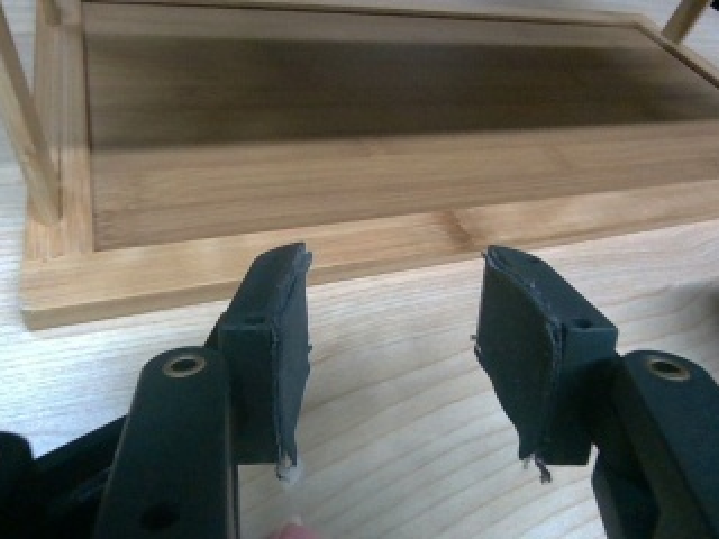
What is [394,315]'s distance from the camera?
17.5 centimetres

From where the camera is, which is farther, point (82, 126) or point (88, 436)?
point (82, 126)

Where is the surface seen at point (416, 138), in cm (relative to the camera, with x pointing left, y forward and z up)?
(-2.8, 24.4, 6.6)

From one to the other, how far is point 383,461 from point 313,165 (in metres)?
0.13

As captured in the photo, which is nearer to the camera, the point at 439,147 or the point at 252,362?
the point at 252,362

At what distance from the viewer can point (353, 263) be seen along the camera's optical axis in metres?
0.18

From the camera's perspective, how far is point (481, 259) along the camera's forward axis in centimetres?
20.3

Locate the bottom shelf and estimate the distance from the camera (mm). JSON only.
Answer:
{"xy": [380, 144], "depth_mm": 234}

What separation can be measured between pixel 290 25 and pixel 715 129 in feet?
0.93

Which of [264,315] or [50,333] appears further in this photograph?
[50,333]

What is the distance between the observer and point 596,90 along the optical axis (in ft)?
1.05

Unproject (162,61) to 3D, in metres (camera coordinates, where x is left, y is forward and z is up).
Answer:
(0.099, 0.240, 0.104)

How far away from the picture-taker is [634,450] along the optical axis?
64 mm

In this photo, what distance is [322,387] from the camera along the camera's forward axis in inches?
5.96

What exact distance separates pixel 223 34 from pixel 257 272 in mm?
229

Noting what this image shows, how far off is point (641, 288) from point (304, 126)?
16.7 centimetres

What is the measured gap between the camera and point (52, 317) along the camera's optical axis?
143 mm

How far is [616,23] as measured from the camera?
1.332 feet
